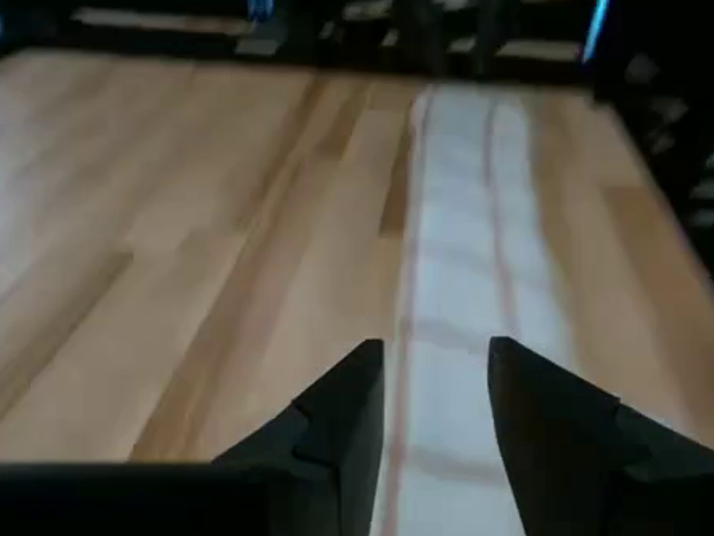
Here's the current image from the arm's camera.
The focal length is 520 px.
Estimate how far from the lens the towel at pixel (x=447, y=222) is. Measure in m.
Approx. 0.42 meters
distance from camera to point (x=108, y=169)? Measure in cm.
Approx. 47 centimeters
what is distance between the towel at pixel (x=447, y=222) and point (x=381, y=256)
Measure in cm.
Approx. 7 centimeters
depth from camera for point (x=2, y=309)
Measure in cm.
Approx. 33 centimeters
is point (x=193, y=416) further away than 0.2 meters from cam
Yep
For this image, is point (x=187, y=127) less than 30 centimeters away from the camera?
Nope
